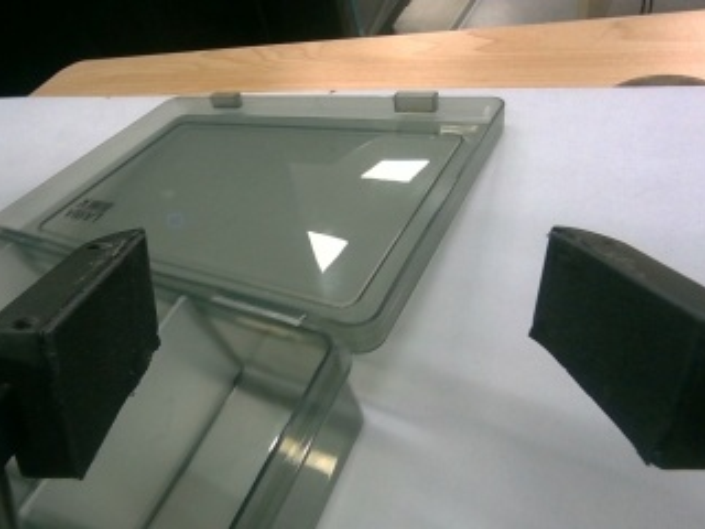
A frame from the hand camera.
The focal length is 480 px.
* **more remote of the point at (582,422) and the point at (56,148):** the point at (56,148)
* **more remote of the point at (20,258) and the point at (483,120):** the point at (483,120)
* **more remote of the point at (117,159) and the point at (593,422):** the point at (117,159)
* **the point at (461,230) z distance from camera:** 18 centimeters
